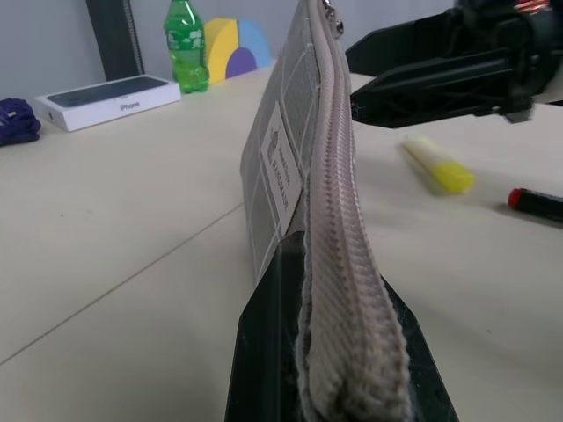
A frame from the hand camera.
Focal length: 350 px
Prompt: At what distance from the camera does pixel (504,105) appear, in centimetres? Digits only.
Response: 17.4

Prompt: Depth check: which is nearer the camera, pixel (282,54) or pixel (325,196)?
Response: pixel (325,196)

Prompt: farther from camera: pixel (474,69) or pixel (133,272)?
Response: pixel (133,272)

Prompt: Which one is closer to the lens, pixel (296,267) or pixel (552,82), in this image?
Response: pixel (296,267)

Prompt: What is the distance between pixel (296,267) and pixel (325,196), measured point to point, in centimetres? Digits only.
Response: 1.5

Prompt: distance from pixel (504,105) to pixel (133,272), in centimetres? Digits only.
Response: 24.5

